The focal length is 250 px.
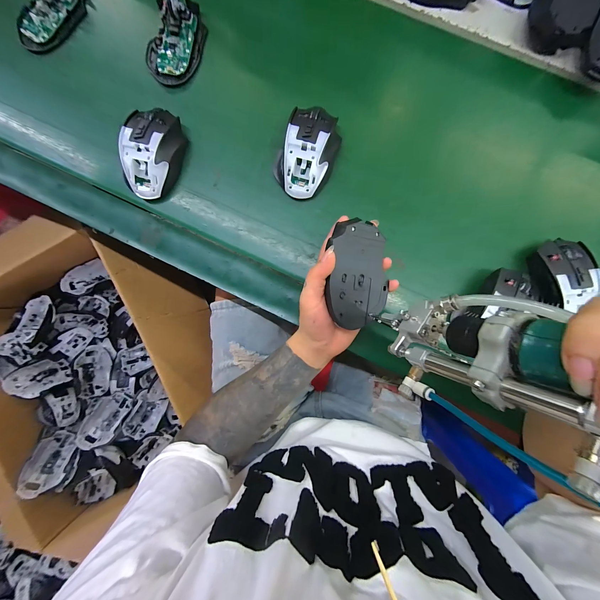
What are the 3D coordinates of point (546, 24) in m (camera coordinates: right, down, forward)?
(0.297, -0.332, 0.307)

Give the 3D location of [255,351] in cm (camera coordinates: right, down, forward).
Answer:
(-7.2, 8.3, 40.7)

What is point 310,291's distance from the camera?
259 millimetres

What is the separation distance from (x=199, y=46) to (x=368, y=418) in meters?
0.629

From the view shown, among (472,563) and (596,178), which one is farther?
(596,178)

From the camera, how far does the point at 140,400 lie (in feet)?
1.915

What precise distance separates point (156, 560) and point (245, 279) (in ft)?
0.880

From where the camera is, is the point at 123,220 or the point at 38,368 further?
the point at 38,368

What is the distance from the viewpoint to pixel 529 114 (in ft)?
1.188

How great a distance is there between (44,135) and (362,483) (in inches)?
24.72

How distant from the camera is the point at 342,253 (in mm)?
261

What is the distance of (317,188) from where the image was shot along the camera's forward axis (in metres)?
0.334

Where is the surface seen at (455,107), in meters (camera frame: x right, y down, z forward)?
(0.236, -0.293, 0.387)

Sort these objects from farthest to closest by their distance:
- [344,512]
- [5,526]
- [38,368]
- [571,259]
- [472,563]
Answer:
[5,526], [38,368], [571,259], [344,512], [472,563]

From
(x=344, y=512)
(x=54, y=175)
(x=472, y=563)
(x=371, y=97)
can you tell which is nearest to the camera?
(x=472, y=563)

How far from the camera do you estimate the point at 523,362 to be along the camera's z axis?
130 millimetres

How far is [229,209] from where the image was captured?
35.1 cm

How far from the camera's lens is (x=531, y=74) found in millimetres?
347

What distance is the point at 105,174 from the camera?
13.68 inches

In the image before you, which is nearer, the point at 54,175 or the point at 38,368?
the point at 54,175

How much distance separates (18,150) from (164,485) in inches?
18.89

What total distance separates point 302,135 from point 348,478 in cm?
41.6

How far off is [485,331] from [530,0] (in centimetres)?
49.9
